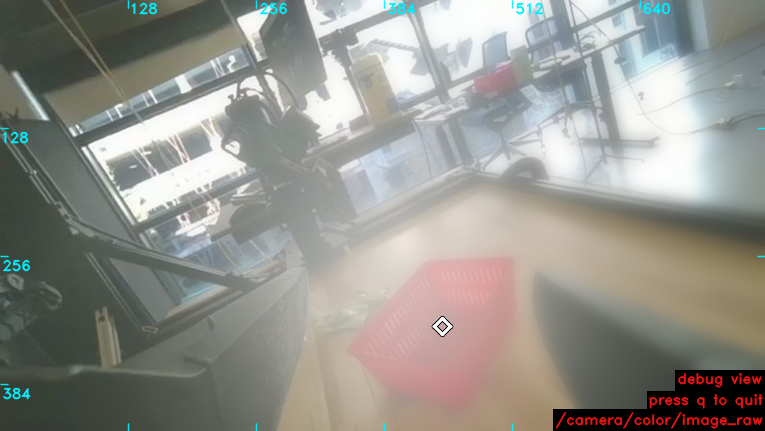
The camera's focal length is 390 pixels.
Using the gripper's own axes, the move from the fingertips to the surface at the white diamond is 5 cm to the right, 20 cm down and 25 cm forward.
